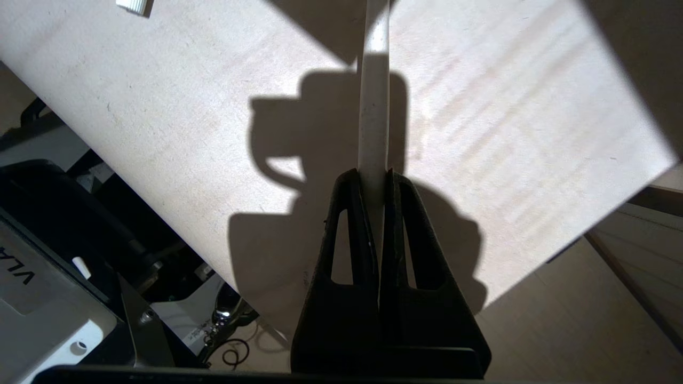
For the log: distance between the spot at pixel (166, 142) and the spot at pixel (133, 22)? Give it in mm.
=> About 49 millimetres
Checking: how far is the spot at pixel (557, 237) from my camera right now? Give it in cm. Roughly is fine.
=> About 17 centimetres
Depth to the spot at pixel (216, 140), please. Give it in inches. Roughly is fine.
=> About 6 inches
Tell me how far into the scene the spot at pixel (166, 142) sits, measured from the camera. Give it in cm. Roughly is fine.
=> About 15 centimetres
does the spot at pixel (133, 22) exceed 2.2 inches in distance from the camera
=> Yes
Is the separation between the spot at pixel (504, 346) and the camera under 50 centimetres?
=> No
